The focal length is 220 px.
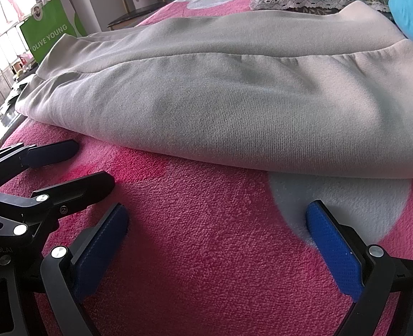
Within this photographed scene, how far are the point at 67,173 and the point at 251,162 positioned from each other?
0.151 metres

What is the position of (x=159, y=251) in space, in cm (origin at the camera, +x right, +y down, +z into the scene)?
(-2.3, 4.2, 10.3)

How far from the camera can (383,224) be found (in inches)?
3.45

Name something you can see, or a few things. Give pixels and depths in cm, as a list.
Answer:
- blanket [212,251]: 10.0 cm

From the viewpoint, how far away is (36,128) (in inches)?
8.10

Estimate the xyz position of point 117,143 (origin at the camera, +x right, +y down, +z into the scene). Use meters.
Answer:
(-0.060, -0.016, 0.139)

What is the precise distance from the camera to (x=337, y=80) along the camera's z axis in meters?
0.105

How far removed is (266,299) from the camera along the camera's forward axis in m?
0.082

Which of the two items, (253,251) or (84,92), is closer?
(253,251)

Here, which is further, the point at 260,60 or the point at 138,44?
the point at 138,44

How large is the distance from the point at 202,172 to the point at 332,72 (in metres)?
0.100

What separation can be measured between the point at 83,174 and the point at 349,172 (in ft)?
0.566

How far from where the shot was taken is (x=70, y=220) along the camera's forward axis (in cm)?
12.8

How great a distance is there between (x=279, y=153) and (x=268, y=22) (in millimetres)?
128

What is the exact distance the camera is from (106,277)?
98mm

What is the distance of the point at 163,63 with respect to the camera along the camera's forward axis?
0.469ft

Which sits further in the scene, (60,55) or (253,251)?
(60,55)

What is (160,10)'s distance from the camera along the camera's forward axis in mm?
381
